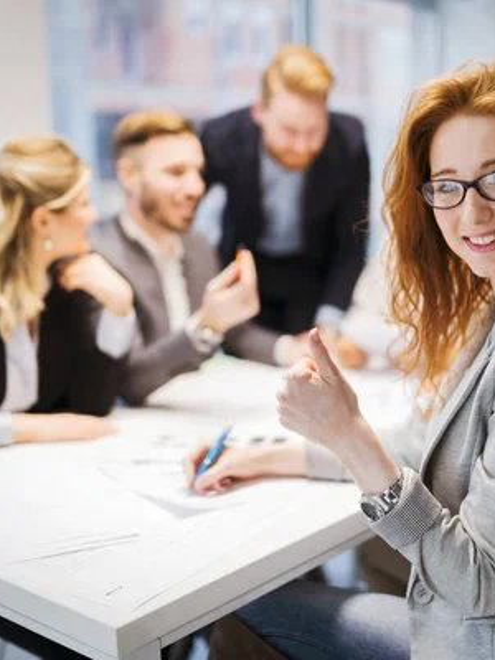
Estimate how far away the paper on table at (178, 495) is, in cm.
171.7
